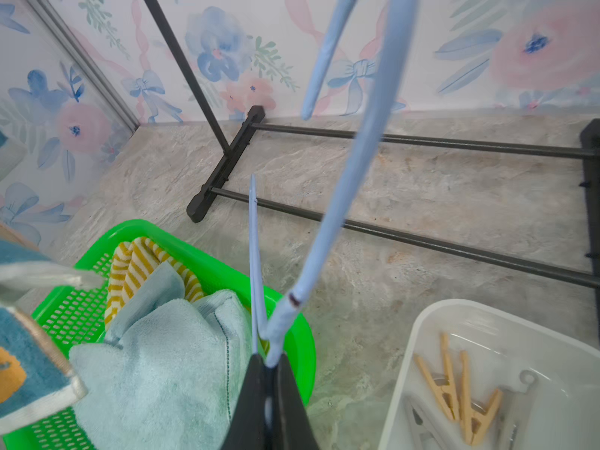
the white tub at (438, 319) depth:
11.2 inches.
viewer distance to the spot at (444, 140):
17.9 inches.
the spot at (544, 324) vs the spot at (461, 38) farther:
The spot at (461, 38).
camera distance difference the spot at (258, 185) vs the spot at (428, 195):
3.1 inches.
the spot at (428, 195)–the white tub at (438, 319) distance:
7.9 inches.
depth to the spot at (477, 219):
15.1 inches.
